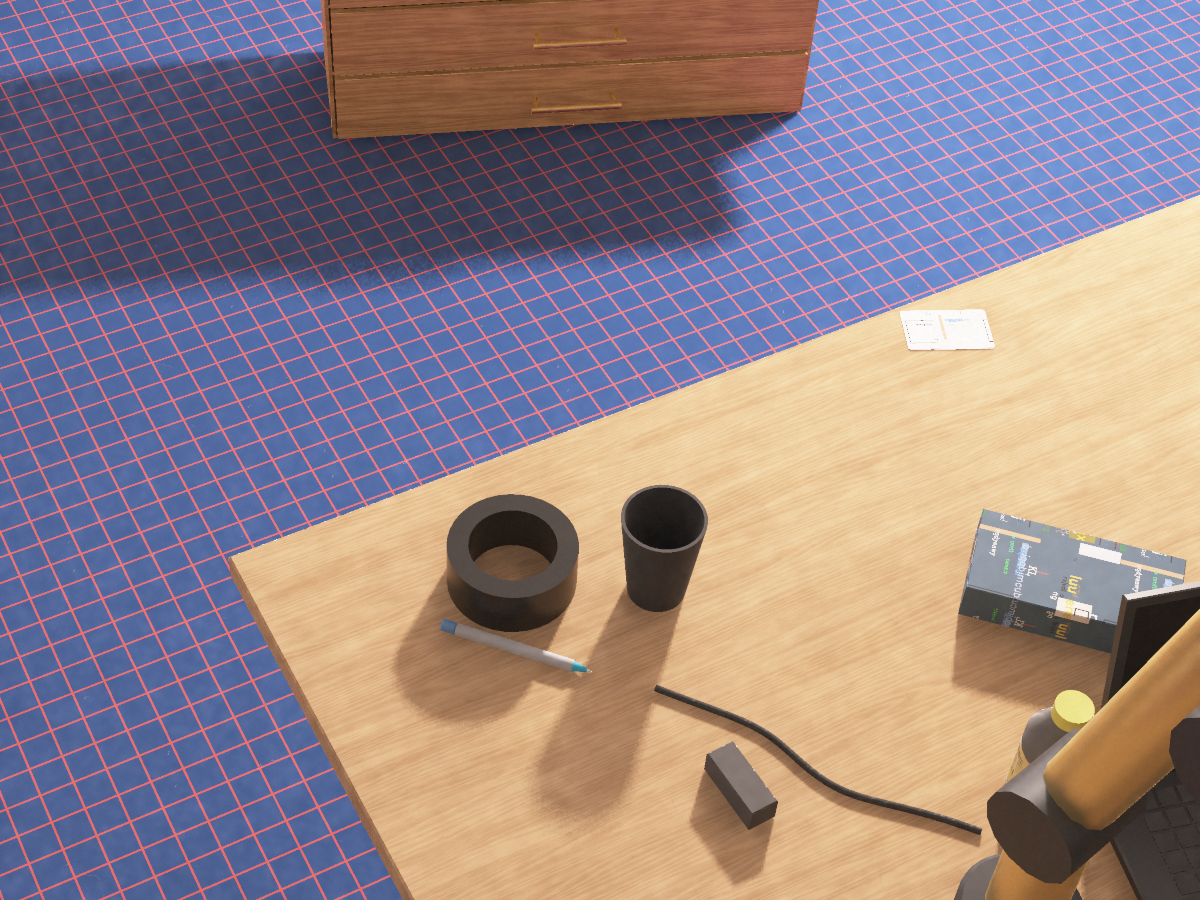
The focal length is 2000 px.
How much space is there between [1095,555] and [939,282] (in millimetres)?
1445

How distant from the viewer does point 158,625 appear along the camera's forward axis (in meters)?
2.628

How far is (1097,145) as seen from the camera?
3378 millimetres

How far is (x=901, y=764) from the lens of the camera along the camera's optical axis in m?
1.634

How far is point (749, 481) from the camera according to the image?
1.827 meters

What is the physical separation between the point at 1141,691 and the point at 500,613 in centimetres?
61.0

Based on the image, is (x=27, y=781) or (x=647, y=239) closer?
(x=27, y=781)

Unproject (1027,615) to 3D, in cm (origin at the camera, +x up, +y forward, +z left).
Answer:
(-14.2, 171.3, -36.6)

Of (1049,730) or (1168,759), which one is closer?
(1168,759)

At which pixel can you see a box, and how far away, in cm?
(1057, 579), 171.9 cm

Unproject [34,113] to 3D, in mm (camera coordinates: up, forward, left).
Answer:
(553, 3292, 929)

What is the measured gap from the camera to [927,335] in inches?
77.23

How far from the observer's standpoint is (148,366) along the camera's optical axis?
2.932 m

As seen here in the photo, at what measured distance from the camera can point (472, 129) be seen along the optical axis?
3.306 metres

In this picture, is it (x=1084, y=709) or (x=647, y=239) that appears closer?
(x=1084, y=709)

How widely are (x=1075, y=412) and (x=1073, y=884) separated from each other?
591 millimetres

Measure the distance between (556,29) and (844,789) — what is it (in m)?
1.850

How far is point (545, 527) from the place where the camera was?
1.726m
